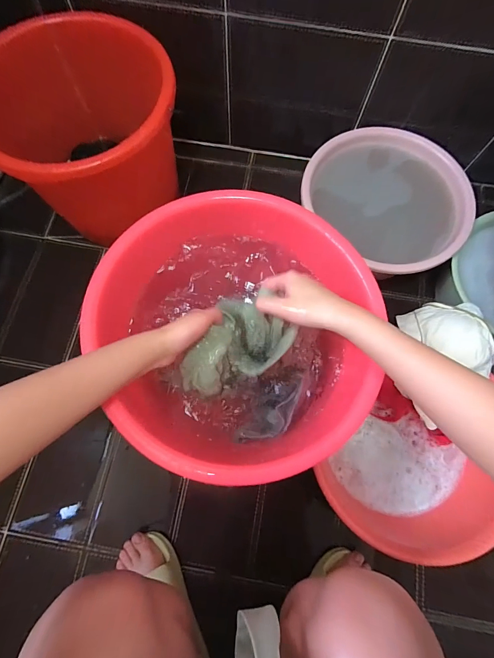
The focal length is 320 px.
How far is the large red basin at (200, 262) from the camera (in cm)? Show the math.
Edge pixels: (80, 314), (387, 314)
Actual span ~ 43.0 cm
Span in the image = 387 - 80 = 307 px
Depth = focal length * actual span / span in the image = 320 * 43.0 / 307 = 44.8 cm
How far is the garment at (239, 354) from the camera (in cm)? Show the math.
Edge pixels: (248, 299), (187, 392)
Actual span ~ 15.0 cm
Span in the image = sqrt((248 - 187)**2 + (392 - 299)**2) = 111 px
Depth = focal length * actual span / span in the image = 320 * 15.0 / 111 = 43.2 cm
